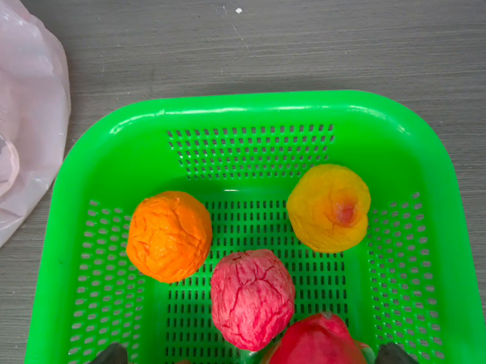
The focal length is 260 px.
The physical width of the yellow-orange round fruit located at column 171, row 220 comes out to 64 millimeters.
